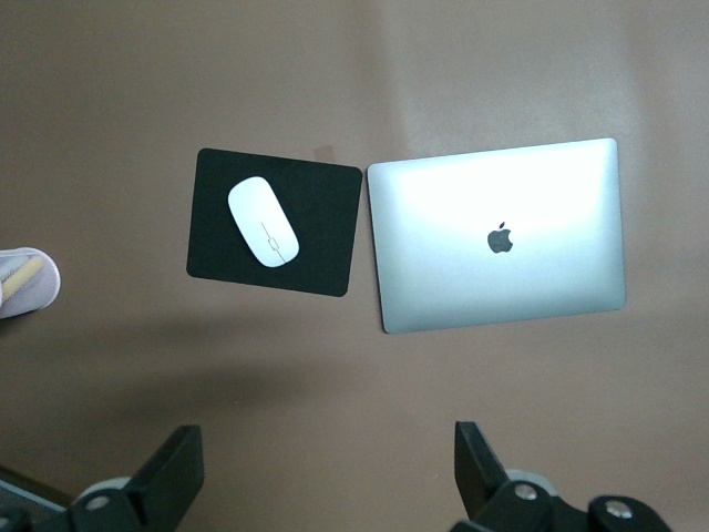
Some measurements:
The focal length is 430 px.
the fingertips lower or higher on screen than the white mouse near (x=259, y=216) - Lower
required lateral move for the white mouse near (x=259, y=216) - Left
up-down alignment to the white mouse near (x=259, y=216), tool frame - 3.8 in up
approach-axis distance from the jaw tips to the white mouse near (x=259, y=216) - 14.1 in
